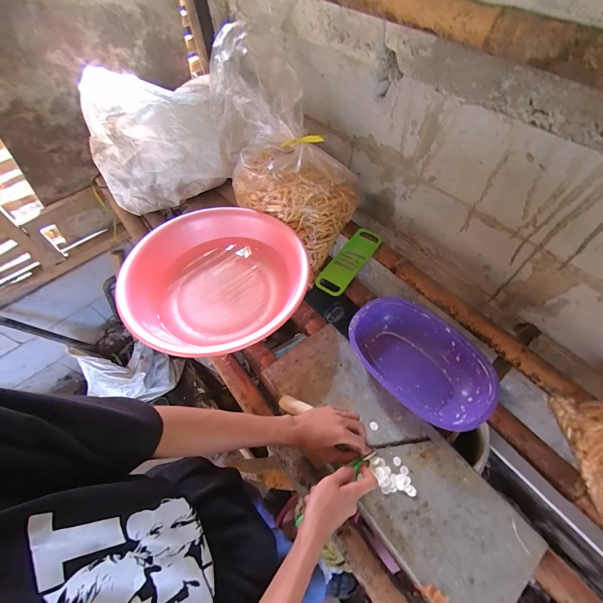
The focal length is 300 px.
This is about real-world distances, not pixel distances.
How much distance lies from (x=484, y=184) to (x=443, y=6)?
0.326 metres

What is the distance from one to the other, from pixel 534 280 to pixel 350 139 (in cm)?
61.3

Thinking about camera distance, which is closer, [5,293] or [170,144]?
[170,144]

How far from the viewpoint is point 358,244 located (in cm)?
86.7

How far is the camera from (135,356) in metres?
1.388

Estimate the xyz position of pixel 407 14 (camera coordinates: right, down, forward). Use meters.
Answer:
(0.191, -0.516, 0.533)

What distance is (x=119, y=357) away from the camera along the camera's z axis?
1.386m

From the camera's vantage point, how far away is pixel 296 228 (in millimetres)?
760

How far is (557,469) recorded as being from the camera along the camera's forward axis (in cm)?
55.5

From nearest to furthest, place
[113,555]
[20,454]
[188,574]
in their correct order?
[20,454], [113,555], [188,574]

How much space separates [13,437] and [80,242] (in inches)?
49.42

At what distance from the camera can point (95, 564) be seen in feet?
0.805

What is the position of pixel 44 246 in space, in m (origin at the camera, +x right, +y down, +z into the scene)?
(-0.948, -0.205, 1.096)

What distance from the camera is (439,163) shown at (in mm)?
704

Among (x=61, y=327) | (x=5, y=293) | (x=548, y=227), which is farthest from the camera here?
(x=61, y=327)

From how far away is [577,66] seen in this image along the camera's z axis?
40.9cm

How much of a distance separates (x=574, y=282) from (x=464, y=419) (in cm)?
37.4

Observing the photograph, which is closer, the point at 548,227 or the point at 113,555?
the point at 113,555

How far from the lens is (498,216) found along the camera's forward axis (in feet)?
2.172

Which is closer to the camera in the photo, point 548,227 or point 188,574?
point 188,574

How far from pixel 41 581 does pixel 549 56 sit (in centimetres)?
79.3

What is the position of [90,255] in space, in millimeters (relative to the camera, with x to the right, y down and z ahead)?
(-863, -187, 1212)

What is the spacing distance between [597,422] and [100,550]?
2.547ft
